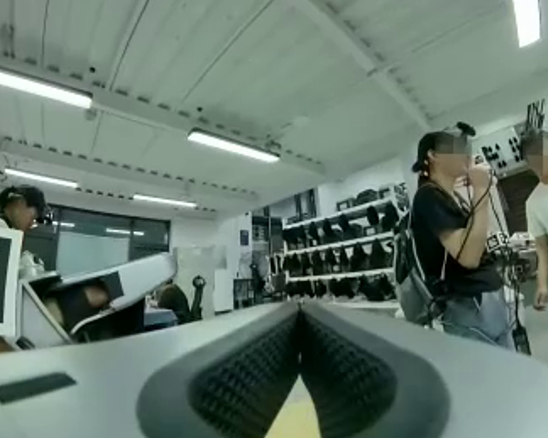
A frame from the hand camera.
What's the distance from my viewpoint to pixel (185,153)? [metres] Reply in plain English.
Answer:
In this image, the depth of pixel (185,153) is roughly 3.680 metres.
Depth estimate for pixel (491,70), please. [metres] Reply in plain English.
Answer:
The camera sees pixel (491,70) at a depth of 1.926 metres.
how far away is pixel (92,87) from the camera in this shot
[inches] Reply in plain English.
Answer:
From the viewpoint of this photo, pixel (92,87) is 82.3 inches away.
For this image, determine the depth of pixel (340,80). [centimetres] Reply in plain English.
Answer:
Measured from the camera, pixel (340,80) is 229.0 centimetres away.
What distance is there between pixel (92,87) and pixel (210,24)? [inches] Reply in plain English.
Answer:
Pixel (92,87) and pixel (210,24) sit about 57.0 inches from each other.
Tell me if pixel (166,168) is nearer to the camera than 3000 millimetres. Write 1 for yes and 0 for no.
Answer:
0
